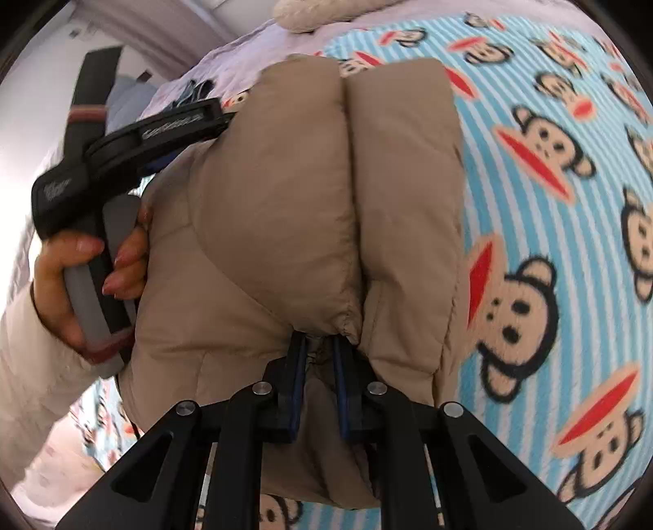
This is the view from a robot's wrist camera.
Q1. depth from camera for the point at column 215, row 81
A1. 493 millimetres or so.

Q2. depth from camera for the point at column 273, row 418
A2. 66 millimetres or so.

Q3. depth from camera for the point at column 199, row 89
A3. 492 millimetres or so.

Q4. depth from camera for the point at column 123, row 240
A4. 103 millimetres or so.

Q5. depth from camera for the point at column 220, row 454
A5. 49 millimetres or so.

